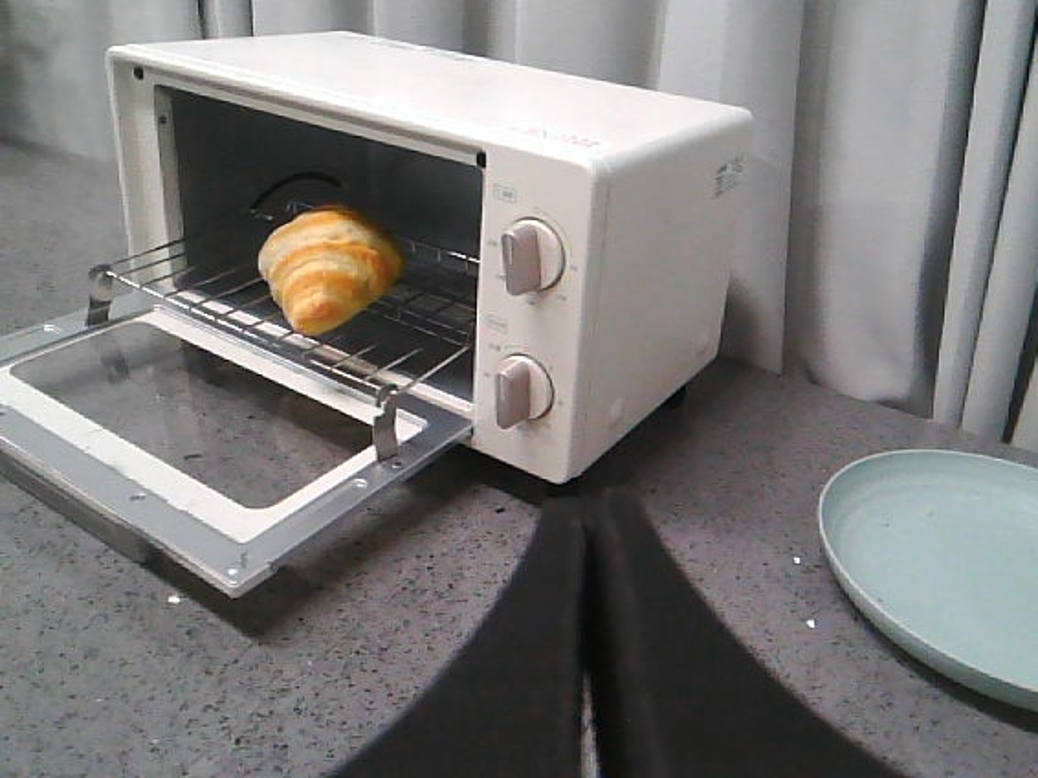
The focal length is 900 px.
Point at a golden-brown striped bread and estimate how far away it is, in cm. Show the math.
Location: (327, 263)
Edges: (273, 297), (384, 231)
Size in pixels = √((384 - 273)² + (297 - 231)²) = 129 px
Physical size ≈ 7.7 cm
Distance from the camera = focal length · physical size / size in pixels = 900 · 7.7 / 129 = 53.7 cm
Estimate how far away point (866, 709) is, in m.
0.400
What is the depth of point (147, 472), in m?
0.448
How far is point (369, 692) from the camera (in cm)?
38.4
